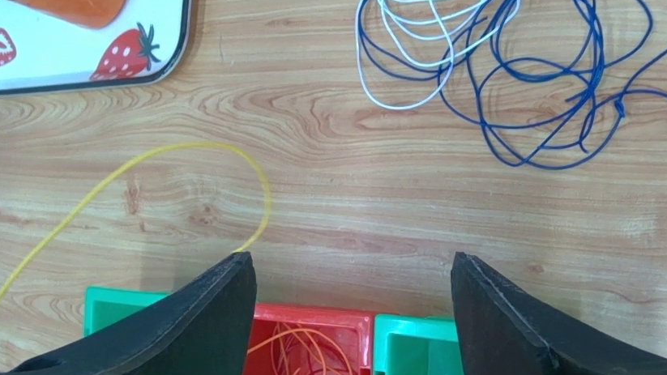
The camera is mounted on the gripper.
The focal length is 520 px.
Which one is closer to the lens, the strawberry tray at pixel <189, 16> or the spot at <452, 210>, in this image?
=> the spot at <452, 210>
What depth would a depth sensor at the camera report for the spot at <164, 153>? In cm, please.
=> about 49.2 cm
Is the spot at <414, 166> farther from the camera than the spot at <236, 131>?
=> no
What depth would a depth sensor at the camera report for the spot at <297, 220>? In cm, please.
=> about 42.1 cm
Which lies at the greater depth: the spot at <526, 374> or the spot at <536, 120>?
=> the spot at <536, 120>
